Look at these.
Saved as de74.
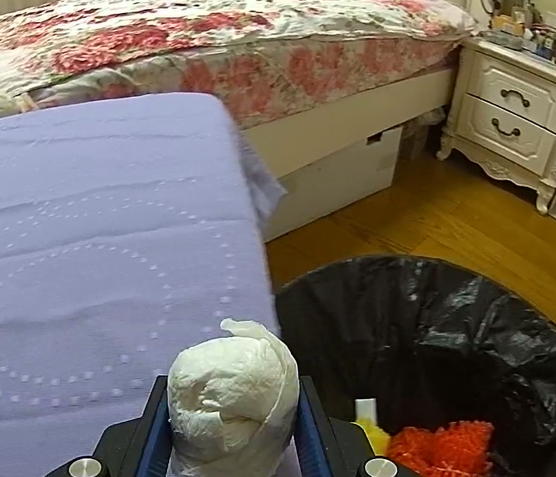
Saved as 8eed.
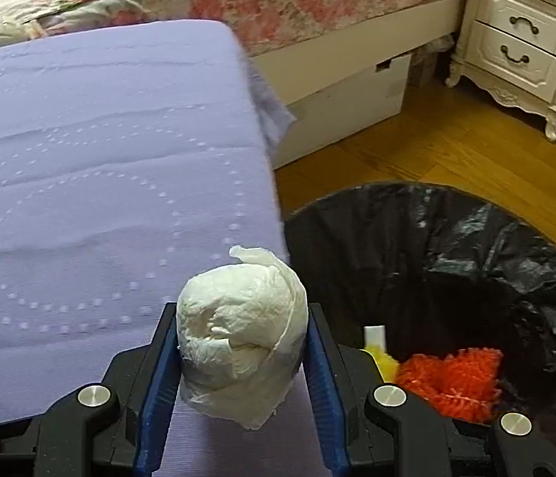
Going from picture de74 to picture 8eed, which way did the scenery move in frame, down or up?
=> Up
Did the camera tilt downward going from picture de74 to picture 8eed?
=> Yes
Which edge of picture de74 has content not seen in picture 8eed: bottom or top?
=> Top
